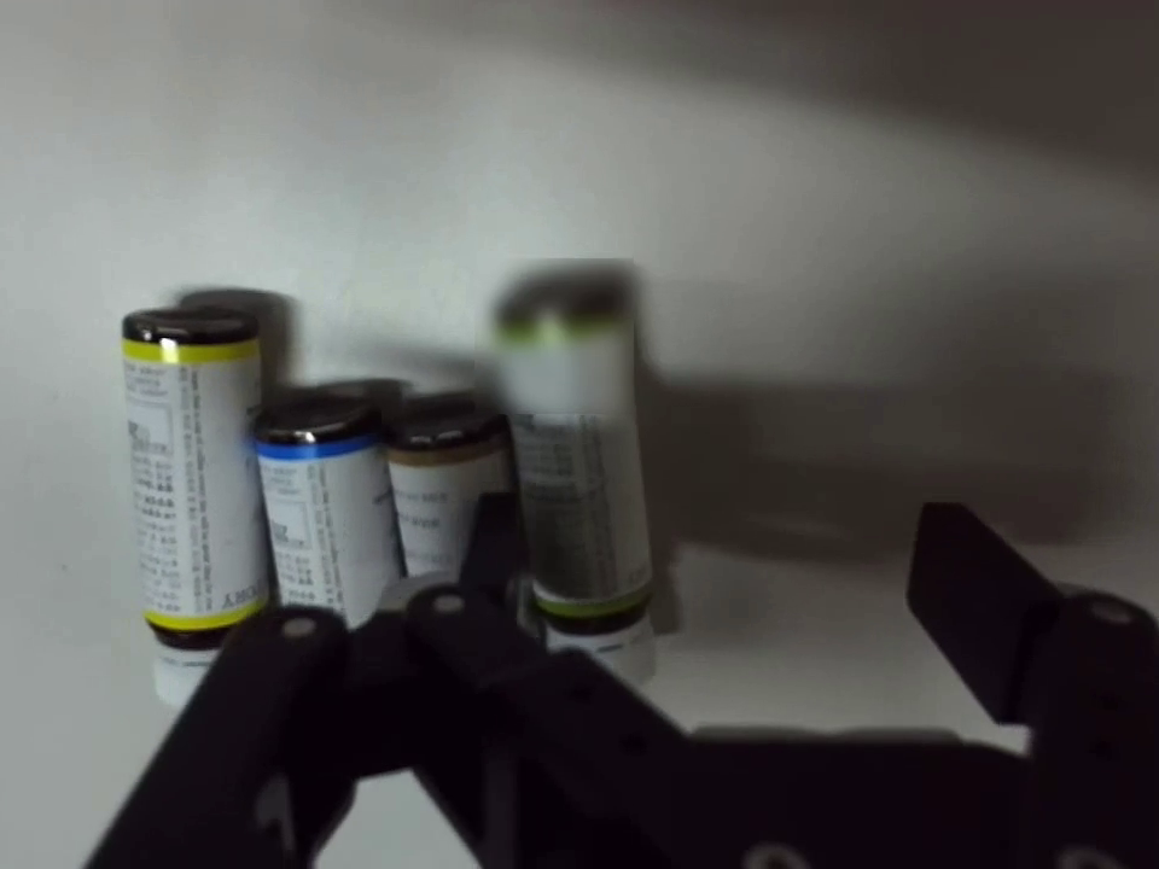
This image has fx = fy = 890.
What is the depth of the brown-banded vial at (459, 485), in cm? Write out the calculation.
True size: about 2.2 cm
Edge pixels: (394, 492), (511, 480)
Size in the image = sqrt((511 - 394)^2 + (492 - 480)^2) = 118 px
Distance = focal length * true size / size in the image = 890 * 2.2 / 118 = 16.6 cm
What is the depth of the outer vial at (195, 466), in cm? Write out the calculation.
True size: about 6.5 cm
Edge pixels: (188, 309), (204, 648)
Size in the image = sqrt((204 - 188)^2 + (648 - 309)^2) = 339 px
Distance = focal length * true size / size in the image = 890 * 6.5 / 339 = 17.1 cm
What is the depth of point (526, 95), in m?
0.160
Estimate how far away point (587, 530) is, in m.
0.163
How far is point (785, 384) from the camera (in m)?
0.173
